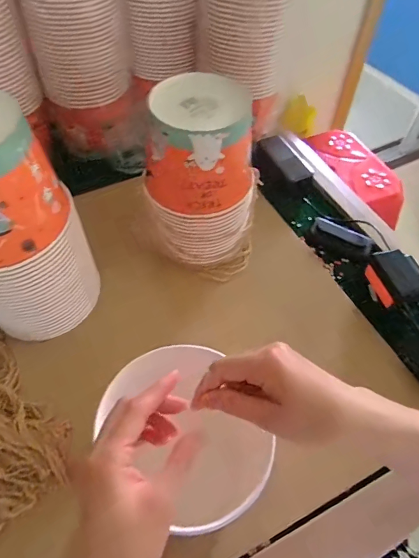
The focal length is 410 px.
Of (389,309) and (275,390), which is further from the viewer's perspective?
(389,309)

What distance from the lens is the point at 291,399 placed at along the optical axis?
1.011 feet

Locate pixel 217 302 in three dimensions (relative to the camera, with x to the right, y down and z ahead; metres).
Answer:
(0.012, 0.036, 0.662)

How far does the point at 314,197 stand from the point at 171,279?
1.015 ft

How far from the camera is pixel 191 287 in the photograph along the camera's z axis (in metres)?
0.658

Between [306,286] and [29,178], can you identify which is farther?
[306,286]

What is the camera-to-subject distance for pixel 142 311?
64.7cm

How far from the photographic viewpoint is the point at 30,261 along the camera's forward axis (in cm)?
48.4

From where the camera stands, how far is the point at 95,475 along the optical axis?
27.5 cm

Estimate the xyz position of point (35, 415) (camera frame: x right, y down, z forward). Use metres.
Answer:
(-0.215, 0.167, 0.514)

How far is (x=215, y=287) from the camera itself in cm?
66.1

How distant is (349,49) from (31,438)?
4.832 ft

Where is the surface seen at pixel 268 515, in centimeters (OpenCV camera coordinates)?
(6.3, 25.1, 46.7)

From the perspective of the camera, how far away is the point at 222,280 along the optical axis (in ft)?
2.162

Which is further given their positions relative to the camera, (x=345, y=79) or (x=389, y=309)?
(x=345, y=79)

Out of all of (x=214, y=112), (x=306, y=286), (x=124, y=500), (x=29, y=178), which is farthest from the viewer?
(x=306, y=286)

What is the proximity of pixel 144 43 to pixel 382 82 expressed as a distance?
2188mm

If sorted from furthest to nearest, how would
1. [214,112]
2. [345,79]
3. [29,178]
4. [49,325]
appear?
[345,79] > [49,325] > [214,112] > [29,178]

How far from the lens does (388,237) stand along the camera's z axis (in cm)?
71.9

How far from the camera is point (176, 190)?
1.875ft

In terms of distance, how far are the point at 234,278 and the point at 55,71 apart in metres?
0.455

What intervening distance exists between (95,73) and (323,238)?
0.474 m

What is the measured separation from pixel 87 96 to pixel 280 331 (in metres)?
0.511
